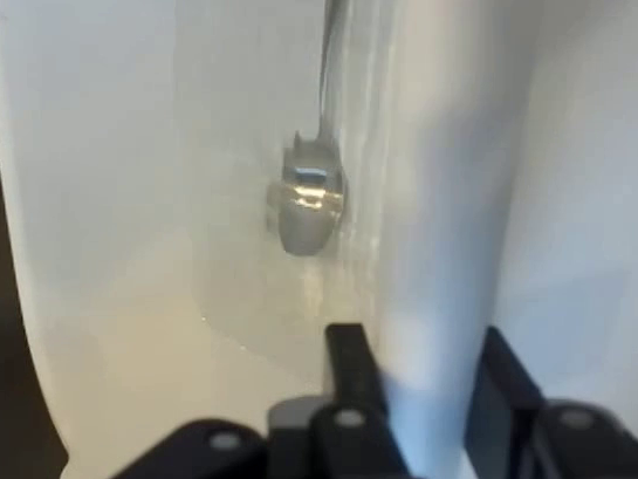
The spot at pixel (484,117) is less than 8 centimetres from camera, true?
No
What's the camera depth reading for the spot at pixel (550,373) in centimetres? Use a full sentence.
From the look of it, the spot at pixel (550,373) is 19.3 centimetres from the camera.
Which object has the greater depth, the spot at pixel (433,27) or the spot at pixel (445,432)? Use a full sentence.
Ranking the spot at pixel (433,27) and the spot at pixel (445,432) by depth, the farther comes out as the spot at pixel (445,432).
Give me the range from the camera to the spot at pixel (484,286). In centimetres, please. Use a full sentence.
From the viewpoint of this photo, the spot at pixel (484,286) is 14.8 centimetres away.
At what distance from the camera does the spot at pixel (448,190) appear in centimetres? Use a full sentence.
The spot at pixel (448,190) sits 13.9 centimetres from the camera.
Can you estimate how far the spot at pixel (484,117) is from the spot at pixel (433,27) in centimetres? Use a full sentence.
A string stretched from the spot at pixel (433,27) to the spot at pixel (484,117) would measure 1.6 centimetres.
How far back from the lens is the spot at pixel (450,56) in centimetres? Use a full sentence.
The estimated depth of the spot at pixel (450,56) from the camera is 13.3 centimetres.
